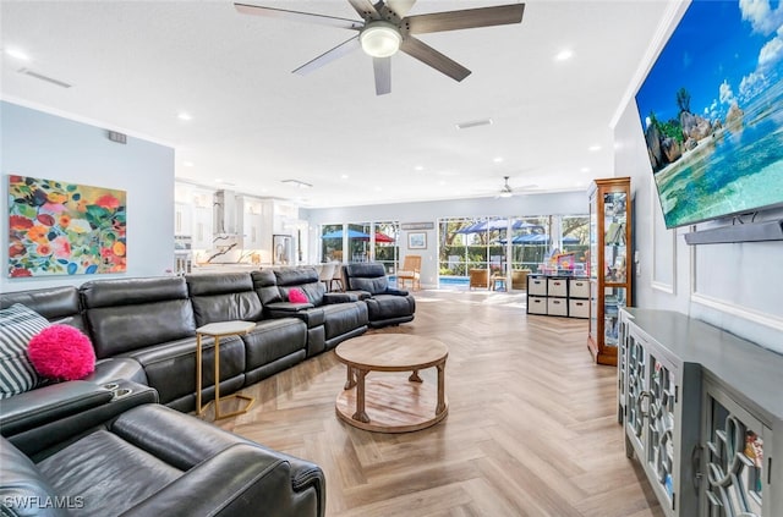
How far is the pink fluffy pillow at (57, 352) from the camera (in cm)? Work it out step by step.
Endpoints: (27, 352), (95, 352)
Physical size ≈ 35.8 cm
Apparent size = 95 − 27 = 68 px
Focal length ≈ 340 px
Depth = focal length × physical size ÷ apparent size = 340 × 35.8 ÷ 68 = 179.0 cm
